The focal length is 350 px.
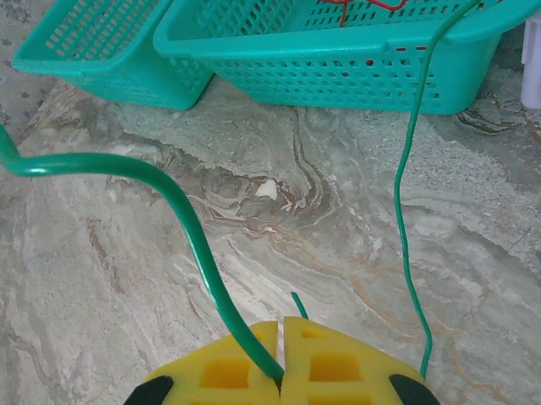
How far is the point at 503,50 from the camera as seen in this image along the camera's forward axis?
25.2cm

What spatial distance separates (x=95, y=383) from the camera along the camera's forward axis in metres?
0.285

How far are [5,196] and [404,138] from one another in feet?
1.815

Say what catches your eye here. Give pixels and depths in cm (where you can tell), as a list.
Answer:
- green cable [210,264]
- marble table [98,286]: 33.6 cm

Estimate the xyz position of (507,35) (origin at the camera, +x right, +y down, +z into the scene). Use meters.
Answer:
(0.178, -0.125, 0.256)

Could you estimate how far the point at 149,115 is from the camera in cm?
43.1

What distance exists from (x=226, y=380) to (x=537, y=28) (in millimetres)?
206

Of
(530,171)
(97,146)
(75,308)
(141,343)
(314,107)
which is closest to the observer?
(530,171)

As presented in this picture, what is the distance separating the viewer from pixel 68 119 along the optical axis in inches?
20.91

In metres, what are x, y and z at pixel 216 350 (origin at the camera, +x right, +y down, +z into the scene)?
(-0.012, 0.032, 0.074)

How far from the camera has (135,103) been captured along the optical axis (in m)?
0.459

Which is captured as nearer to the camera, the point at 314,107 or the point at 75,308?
the point at 314,107

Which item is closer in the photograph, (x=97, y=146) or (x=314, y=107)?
(x=314, y=107)

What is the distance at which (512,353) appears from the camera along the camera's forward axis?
0.173 meters

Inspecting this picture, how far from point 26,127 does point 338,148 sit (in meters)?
0.569

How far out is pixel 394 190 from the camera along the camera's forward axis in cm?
23.9

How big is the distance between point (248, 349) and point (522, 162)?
226mm

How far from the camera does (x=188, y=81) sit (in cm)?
36.7
